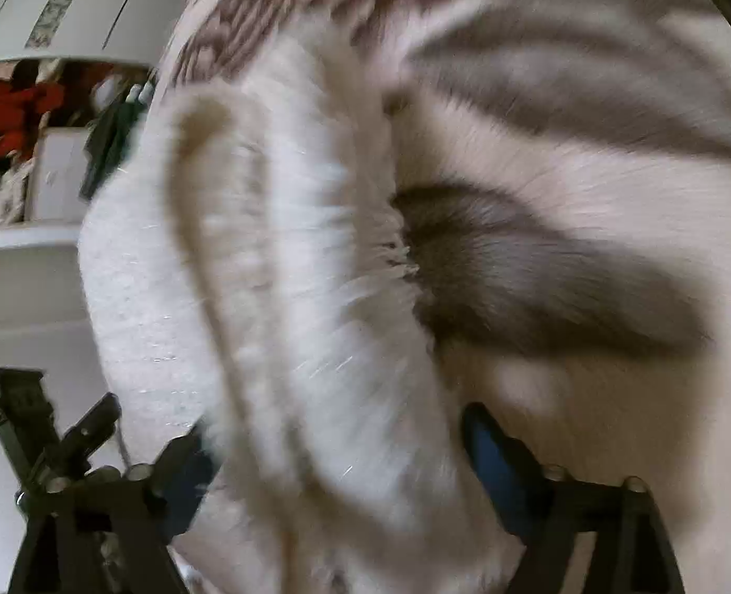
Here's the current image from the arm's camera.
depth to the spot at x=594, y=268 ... 9 centimetres
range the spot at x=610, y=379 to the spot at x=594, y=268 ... 4 centimetres
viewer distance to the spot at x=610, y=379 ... 8 centimetres
